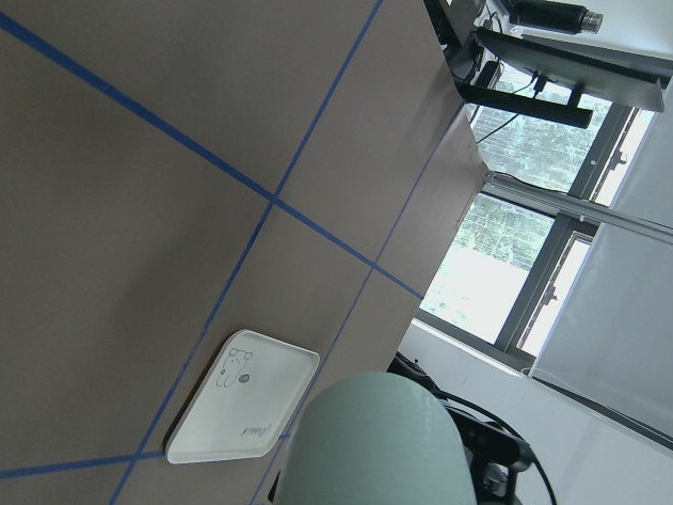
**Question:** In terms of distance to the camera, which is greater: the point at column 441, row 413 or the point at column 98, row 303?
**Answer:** the point at column 98, row 303

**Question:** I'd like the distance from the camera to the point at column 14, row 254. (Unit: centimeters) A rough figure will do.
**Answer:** 43 cm

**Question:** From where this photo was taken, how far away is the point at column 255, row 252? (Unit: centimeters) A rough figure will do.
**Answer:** 70 cm

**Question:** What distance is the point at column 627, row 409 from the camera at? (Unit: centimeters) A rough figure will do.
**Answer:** 220 cm

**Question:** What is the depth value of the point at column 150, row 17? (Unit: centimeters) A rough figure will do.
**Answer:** 45 cm

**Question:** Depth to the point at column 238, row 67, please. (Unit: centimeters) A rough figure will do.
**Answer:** 55 cm

